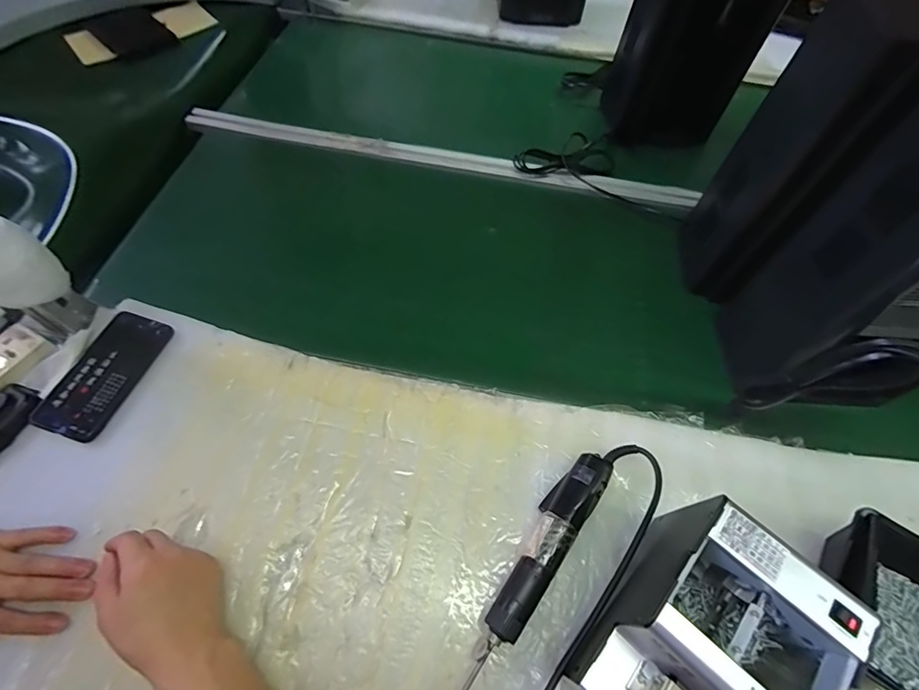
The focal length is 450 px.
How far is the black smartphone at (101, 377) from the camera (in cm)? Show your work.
Opposite edges: (153, 320), (56, 433)
Physical size across the view ≈ 17.4 cm
Size in the image = √((153 − 56)² + (433 − 320)²) = 149 px
Distance from the camera = focal length × physical size / size in the image = 450 × 17.4 / 149 = 52.6 cm
